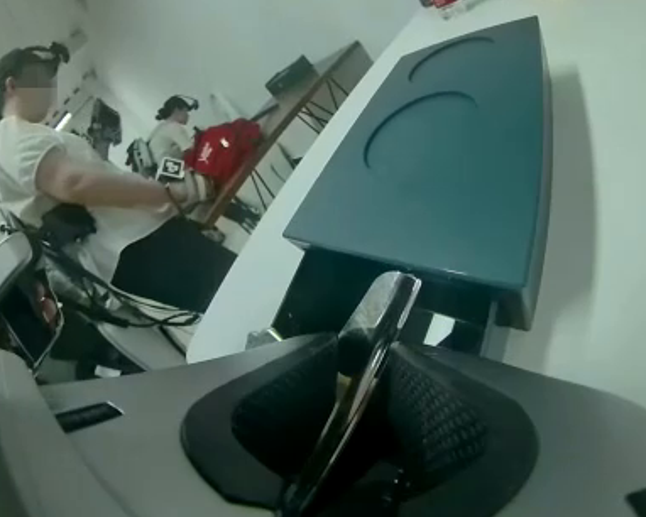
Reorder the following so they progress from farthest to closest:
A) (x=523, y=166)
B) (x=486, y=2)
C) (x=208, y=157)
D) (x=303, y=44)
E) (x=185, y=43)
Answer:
(x=185, y=43) → (x=303, y=44) → (x=208, y=157) → (x=486, y=2) → (x=523, y=166)

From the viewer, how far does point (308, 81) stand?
3.190 feet

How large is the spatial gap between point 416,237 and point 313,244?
74 mm

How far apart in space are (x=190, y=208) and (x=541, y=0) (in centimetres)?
106.1

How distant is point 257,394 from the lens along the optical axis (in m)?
0.077

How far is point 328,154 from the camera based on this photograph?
397 millimetres

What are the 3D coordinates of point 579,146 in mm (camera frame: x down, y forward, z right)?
(-81, 125, 198)

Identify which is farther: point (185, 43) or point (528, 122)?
point (185, 43)

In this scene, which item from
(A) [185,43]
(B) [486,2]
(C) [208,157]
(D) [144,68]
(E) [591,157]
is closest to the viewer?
(E) [591,157]

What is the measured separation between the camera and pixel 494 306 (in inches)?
3.72

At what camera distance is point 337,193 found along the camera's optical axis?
0.177m

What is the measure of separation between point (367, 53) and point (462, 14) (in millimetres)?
806

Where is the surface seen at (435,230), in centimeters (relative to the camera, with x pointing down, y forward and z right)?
(-1.2, 10.9, 5.1)

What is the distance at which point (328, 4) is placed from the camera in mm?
843

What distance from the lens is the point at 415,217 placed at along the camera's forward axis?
12.0cm

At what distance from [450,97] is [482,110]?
3.9 centimetres

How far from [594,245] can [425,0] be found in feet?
3.136

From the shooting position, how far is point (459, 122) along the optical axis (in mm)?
127

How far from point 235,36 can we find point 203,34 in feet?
1.131

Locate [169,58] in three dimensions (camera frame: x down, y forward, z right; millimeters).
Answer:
(-1738, 1773, -1492)

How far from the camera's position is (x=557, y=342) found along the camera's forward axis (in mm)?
106

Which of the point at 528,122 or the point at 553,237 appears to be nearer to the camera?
the point at 528,122

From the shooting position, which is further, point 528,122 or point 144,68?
point 144,68
